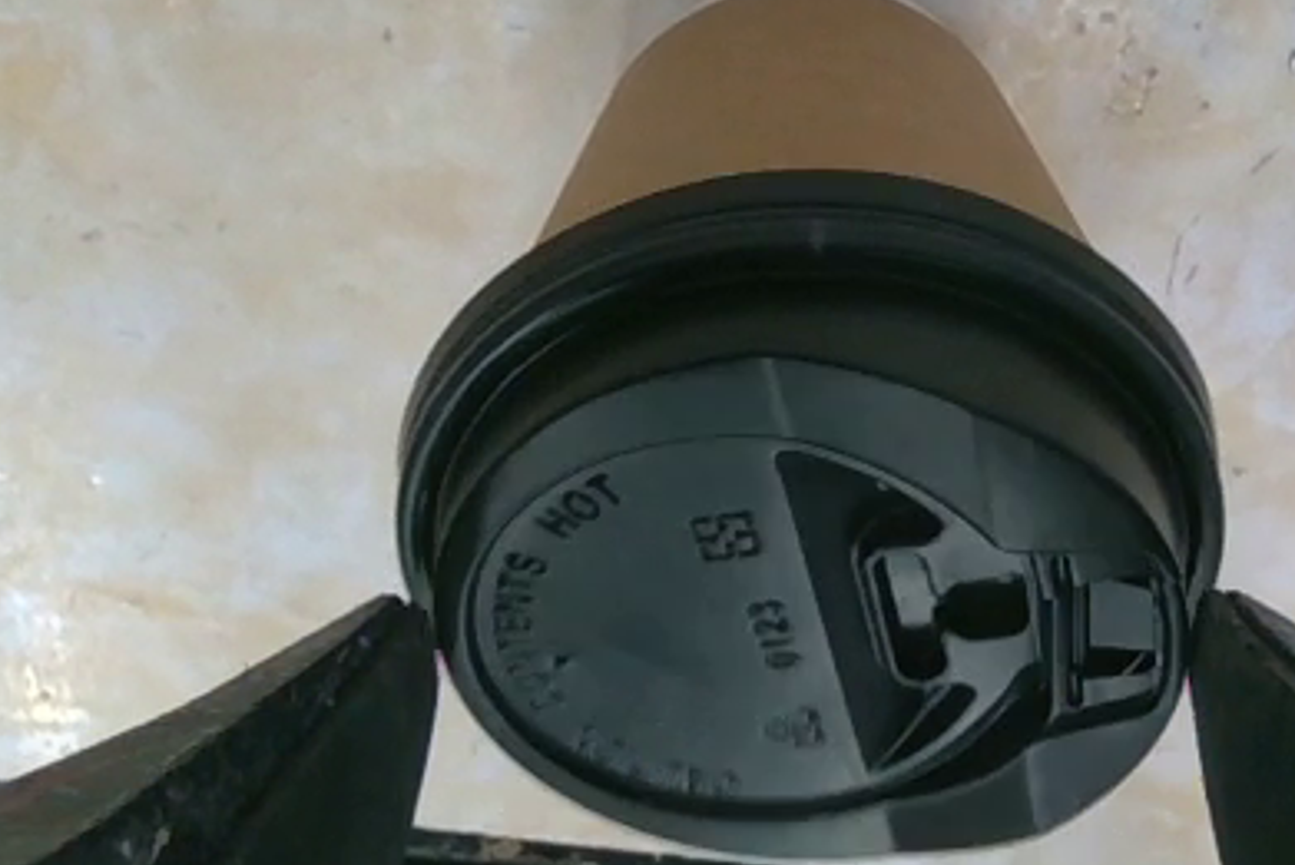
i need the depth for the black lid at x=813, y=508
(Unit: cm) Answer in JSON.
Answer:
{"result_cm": 13.6}
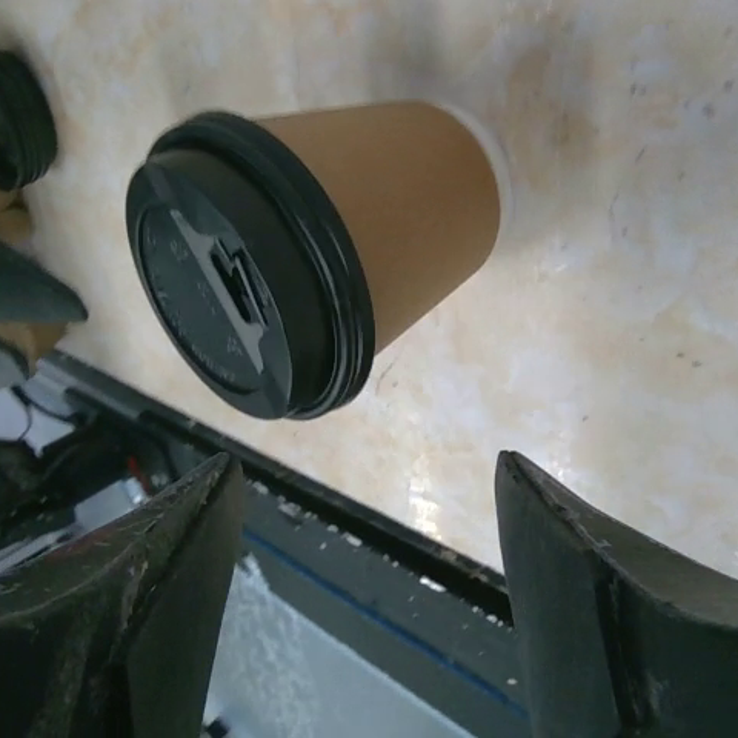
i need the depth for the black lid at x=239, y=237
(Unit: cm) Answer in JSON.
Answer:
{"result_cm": 15.4}
